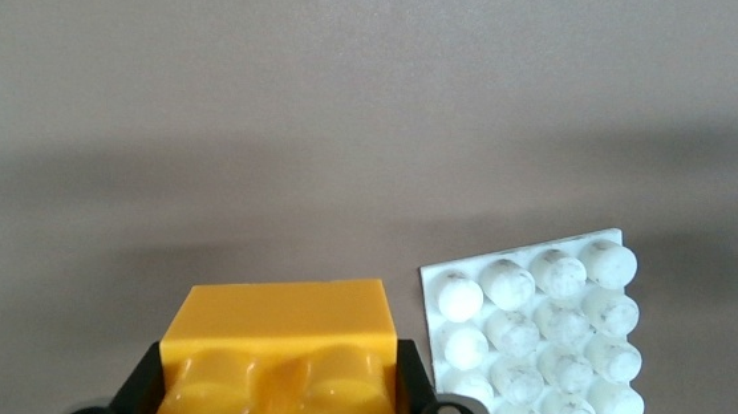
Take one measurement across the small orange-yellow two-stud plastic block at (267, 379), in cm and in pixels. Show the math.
True size ≈ 6.0 cm
Endpoints: (165, 382), (393, 377)
Size in pixels = √((393 − 165)² + (382 − 377)²) = 228 px
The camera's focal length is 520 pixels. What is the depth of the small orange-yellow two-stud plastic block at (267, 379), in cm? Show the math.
Distance = focal length × true size / size in pixels = 520 × 6.0 / 228 = 13.7 cm
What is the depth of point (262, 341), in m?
0.132
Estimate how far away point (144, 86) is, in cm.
27.2
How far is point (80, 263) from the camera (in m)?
0.287
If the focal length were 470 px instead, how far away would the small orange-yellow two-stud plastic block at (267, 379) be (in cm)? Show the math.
Distance = focal length × true size / size in pixels = 470 × 6.0 / 228 = 12.4 cm
